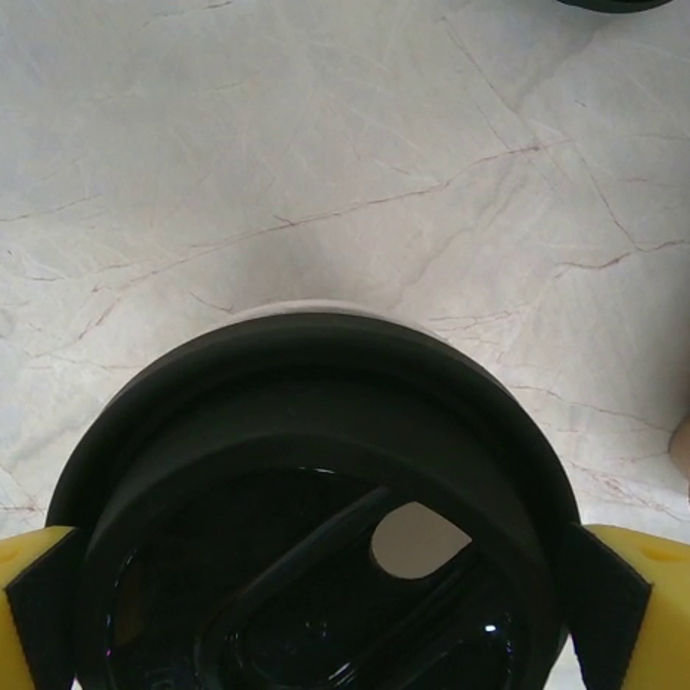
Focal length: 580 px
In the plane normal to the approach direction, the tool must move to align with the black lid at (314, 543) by 0.1 inches to the left and 0.3 inches up.
